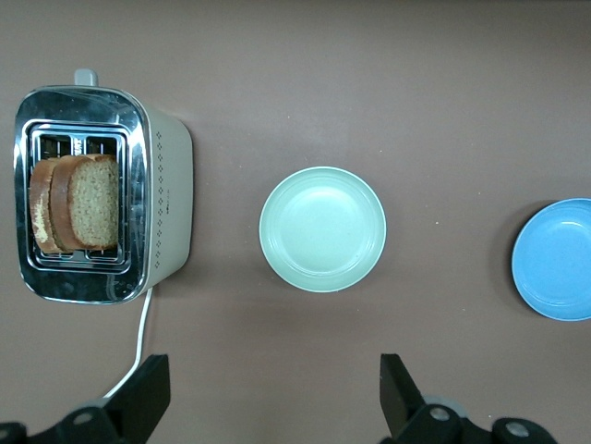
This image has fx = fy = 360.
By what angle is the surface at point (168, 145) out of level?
90 deg.
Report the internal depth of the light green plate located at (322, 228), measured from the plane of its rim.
1.5 cm.
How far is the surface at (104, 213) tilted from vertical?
16 deg.
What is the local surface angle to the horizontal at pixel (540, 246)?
5 deg.
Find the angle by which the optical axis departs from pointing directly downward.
5 deg.
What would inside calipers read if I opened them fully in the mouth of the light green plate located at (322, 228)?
18.5 cm.
